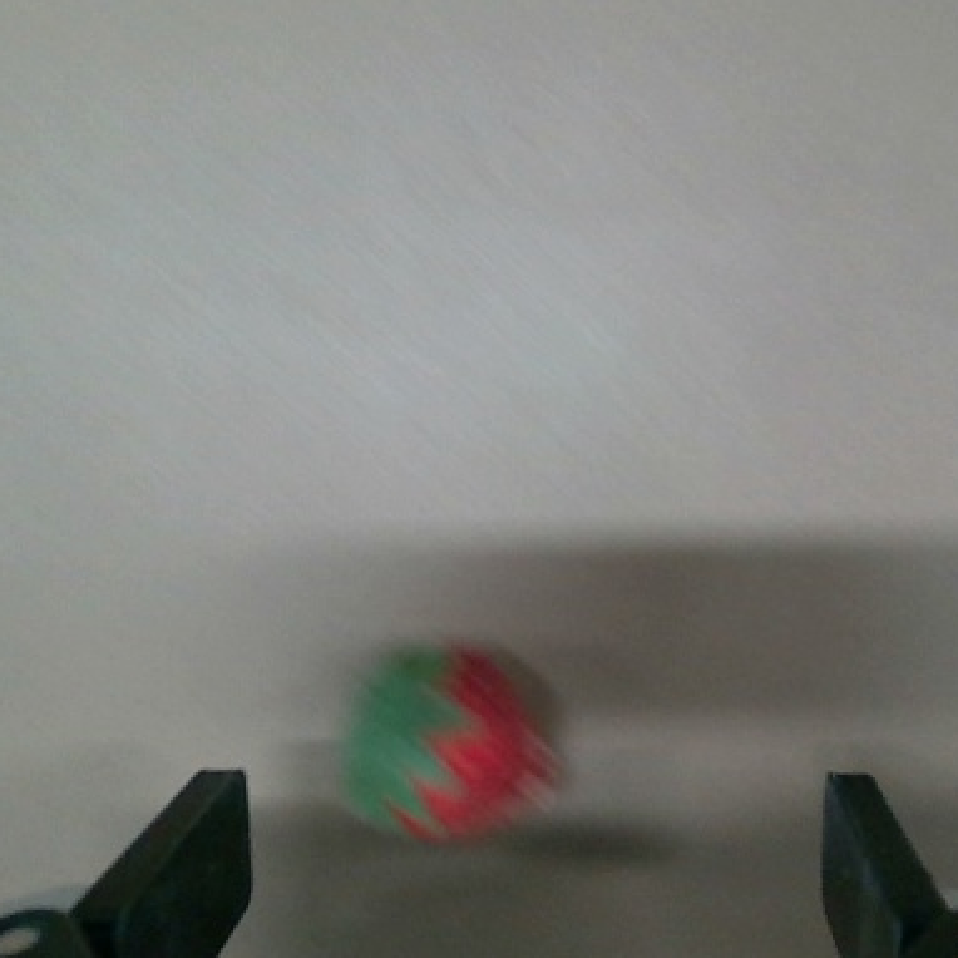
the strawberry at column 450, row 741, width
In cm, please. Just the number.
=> 3.8
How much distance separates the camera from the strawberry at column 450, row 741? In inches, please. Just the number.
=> 6.3
